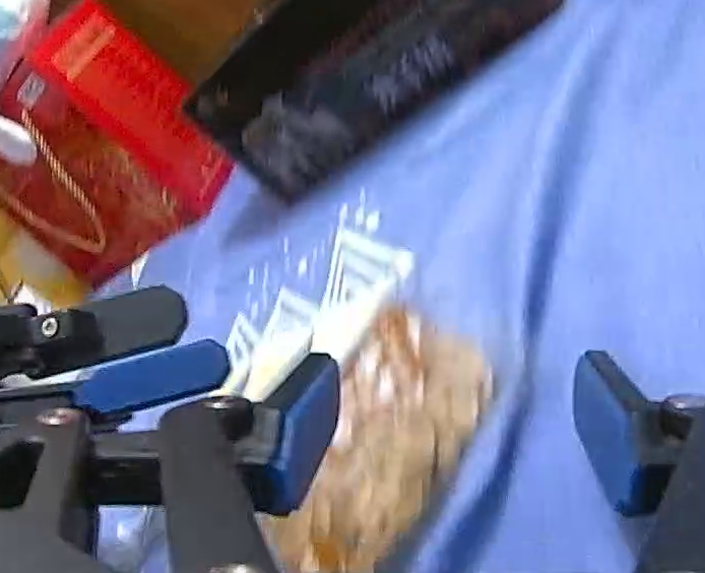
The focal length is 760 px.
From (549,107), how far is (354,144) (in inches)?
5.49

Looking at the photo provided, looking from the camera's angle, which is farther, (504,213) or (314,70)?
(314,70)

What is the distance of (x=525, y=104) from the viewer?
0.866ft

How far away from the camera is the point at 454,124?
0.991 feet

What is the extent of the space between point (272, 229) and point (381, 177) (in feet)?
0.336

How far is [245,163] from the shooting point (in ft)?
1.271

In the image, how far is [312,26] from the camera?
318 mm

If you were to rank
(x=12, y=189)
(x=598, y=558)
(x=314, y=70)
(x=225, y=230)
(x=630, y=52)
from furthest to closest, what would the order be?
1. (x=12, y=189)
2. (x=225, y=230)
3. (x=314, y=70)
4. (x=630, y=52)
5. (x=598, y=558)

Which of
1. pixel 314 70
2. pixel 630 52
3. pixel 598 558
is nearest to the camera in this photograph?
pixel 598 558

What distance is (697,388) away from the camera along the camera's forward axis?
13.6 cm

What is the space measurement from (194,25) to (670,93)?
1.623 ft

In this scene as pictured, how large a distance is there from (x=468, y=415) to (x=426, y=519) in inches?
1.07

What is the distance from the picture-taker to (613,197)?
0.622 feet

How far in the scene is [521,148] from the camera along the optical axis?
0.807 feet

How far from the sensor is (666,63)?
0.201 meters

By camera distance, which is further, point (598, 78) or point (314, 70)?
point (314, 70)

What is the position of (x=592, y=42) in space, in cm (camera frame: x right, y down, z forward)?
(8.2, -8.4, 24.3)

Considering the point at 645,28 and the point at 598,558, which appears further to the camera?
the point at 645,28

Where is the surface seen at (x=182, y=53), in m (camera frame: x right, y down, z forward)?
(-0.152, -0.198, 0.628)

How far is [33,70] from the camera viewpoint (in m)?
0.511

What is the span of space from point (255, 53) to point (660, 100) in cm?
20.1

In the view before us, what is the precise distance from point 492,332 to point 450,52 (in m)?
0.161

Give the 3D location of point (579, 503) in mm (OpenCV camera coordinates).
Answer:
(44, 44, 142)
